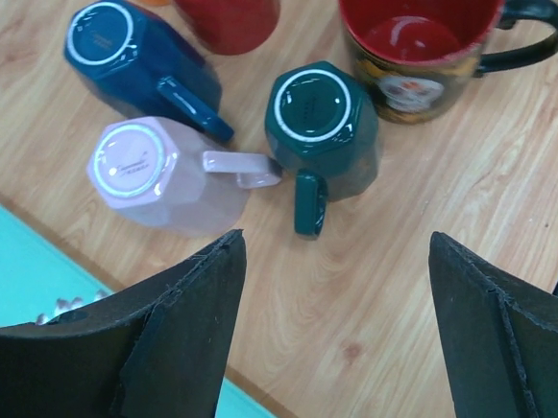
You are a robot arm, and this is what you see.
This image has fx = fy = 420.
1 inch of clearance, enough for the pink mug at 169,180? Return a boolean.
false

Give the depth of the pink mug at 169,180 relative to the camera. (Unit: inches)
I'd say 10.1 inches.

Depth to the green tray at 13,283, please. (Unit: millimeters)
The green tray at 13,283 sits about 367 millimeters away.

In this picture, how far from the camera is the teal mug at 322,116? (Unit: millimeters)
The teal mug at 322,116 sits about 250 millimeters away.

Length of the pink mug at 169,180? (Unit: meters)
0.121 meters end to end.

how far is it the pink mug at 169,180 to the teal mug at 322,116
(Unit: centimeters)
It comes to 10.3 centimeters.

